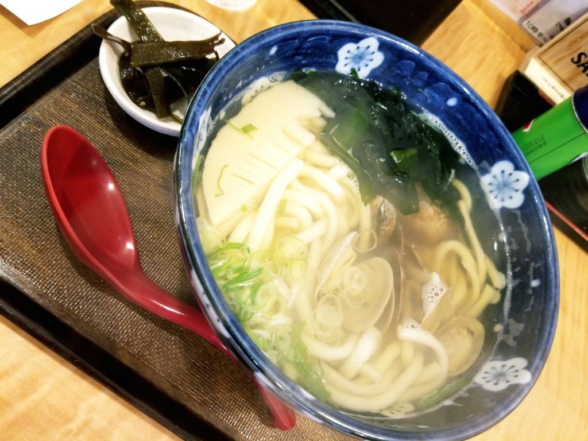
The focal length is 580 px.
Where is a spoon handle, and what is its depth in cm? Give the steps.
Pixel: (193, 324)
Edge pixels: (112, 276), (294, 419)
Size in pixels = √((294 − 112)² + (419 − 276)²) = 231 px
Actual size ≈ 10.5 cm
Depth = focal length × actual size ÷ size in pixels = 580 × 10.5 ÷ 231 = 26.4 cm
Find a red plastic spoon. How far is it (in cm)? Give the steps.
Pixel: (114, 236)
Edge pixels: (43, 140), (283, 429)
Size in pixels = √((283 − 43)² + (429 − 140)²) = 376 px
Actual size ≈ 17.3 cm
Depth = focal length × actual size ÷ size in pixels = 580 × 17.3 ÷ 376 = 26.7 cm
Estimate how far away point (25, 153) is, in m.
0.278
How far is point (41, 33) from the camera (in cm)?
30.8
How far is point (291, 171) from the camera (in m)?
0.302
